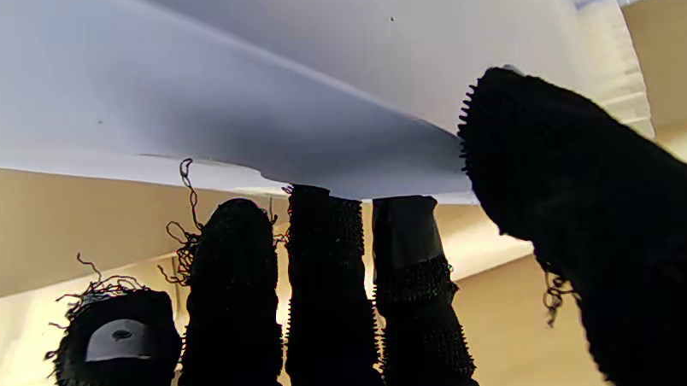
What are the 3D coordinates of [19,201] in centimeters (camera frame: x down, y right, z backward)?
(0.6, -23.2, -32.8)

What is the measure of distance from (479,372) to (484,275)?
0.105 m

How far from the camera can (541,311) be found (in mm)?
503

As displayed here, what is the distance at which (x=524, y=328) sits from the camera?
19.88 inches

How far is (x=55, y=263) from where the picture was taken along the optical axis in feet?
1.614

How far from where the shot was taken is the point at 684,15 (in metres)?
0.265

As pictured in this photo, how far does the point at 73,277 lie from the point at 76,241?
148 millimetres

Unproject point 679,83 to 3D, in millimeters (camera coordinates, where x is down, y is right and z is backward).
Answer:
(-86, 262, -365)

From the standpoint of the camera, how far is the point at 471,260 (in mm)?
540

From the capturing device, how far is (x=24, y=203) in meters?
0.333

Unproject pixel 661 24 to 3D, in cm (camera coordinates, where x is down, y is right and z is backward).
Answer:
(-9.8, 18.4, -27.1)

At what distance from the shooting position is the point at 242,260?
0.387ft

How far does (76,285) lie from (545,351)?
0.592m

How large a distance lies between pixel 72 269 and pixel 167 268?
4.15 inches

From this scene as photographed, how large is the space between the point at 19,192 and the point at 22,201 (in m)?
0.021

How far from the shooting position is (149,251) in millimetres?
520

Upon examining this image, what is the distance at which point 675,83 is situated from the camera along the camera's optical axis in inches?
14.28
